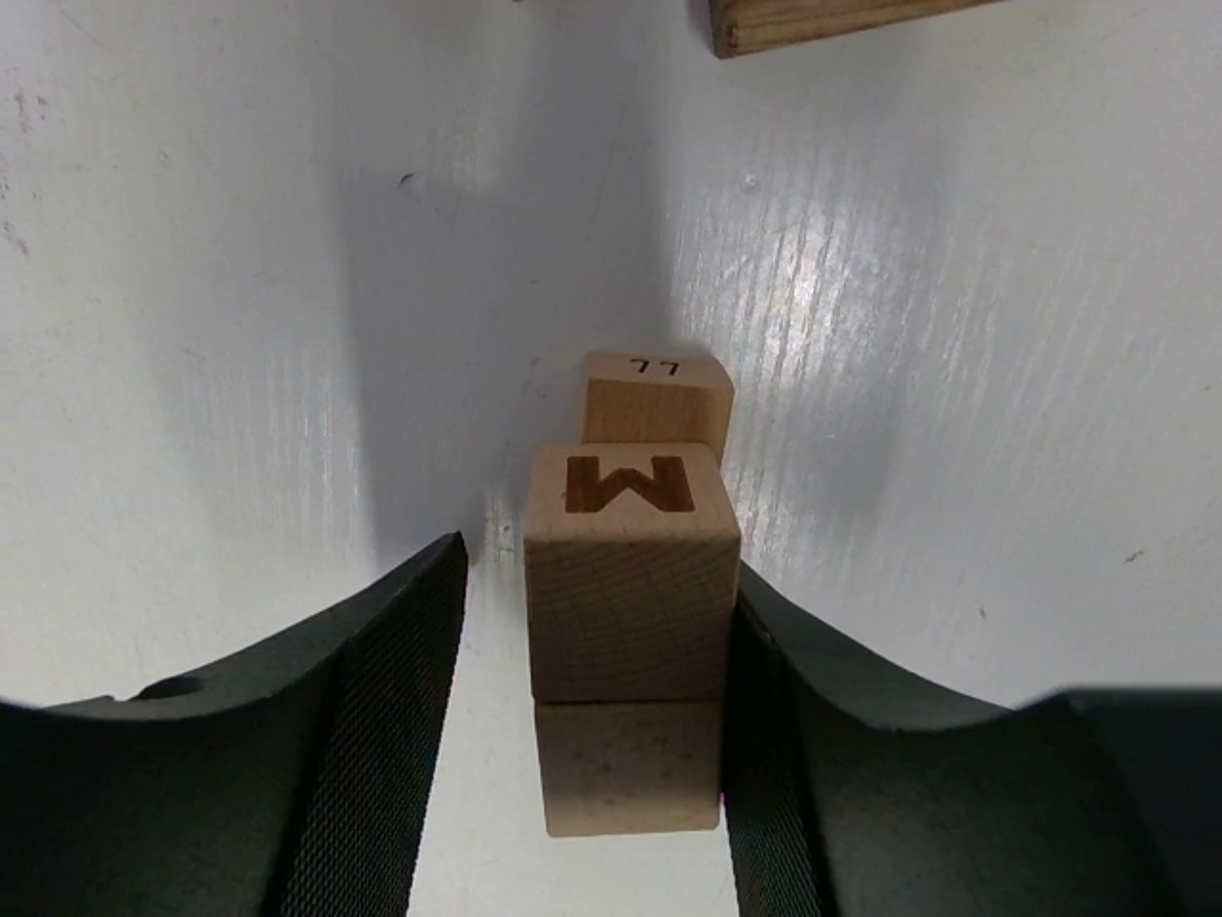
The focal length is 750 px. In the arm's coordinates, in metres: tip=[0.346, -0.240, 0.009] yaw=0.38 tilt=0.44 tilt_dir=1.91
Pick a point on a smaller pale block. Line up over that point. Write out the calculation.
Smaller pale block: pixel (653, 402)
Going straight down, the gripper lands at: (578, 552)
Error right in the picture ≈ 0.014 m
Error up in the picture ≈ 0.037 m
Picture right, in the arm's axes = (cos(yaw), sin(yaw)) = (cos(0.38), sin(0.38)) = (0.929, 0.371)
Picture up, in the arm's axes = (-sin(yaw), cos(yaw)) = (-0.371, 0.929)
Move = error right × picture right + error up × picture up = 0.014 × (0.929, 0.371) + 0.037 × (-0.371, 0.929) = (-0.001, 0.040) m
Target = tip + move = (0.346, -0.240) + (-0.001, 0.040) = (0.345, -0.200) m
Length of the move = √((-0.001)² + 0.040²) = 0.040 m
Already lined up (within 0.02 m)? 0.040 ≥ 0.02, so no
